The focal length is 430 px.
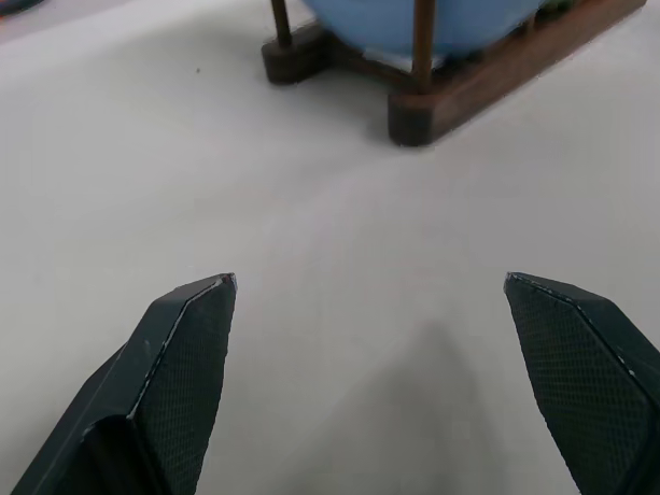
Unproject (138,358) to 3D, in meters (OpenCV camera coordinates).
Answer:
(-0.029, 0.017, 0.064)

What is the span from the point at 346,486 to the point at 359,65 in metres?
0.18

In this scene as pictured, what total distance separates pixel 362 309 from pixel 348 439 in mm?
39

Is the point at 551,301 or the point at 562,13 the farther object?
the point at 562,13

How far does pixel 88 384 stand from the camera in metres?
0.06

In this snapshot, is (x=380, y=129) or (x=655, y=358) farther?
(x=380, y=129)

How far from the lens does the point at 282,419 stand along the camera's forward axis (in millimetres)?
108

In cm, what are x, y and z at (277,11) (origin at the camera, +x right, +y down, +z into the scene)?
(-2.6, -11.9, 21.3)

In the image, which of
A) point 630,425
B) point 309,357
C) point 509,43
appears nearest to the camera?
point 630,425

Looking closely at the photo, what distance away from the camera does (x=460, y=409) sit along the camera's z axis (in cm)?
10.5

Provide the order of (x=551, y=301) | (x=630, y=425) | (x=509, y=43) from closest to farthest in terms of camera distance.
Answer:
1. (x=630, y=425)
2. (x=551, y=301)
3. (x=509, y=43)

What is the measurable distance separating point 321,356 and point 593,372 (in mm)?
70

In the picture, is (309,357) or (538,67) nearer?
(309,357)

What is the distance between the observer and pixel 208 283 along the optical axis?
0.299 ft

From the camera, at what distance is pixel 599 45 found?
0.24 m

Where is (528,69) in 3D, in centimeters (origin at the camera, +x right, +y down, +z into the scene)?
(9.5, -8.5, 20.1)

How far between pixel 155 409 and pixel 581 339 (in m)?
0.07

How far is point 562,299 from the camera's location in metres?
0.08

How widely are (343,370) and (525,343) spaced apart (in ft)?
0.16

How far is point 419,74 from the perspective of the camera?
0.17 metres

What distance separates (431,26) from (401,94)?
0.03 m

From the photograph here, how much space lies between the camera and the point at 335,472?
0.10 metres

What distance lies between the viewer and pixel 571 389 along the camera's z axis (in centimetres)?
7.4
